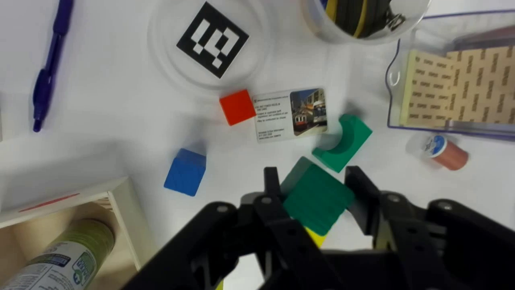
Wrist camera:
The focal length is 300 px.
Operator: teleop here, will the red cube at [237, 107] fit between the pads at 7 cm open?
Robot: yes
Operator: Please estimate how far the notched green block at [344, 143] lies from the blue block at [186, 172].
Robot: approx. 18.5 cm
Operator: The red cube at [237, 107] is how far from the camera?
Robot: approx. 29.8 cm
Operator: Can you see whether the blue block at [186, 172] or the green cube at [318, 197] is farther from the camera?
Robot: the blue block
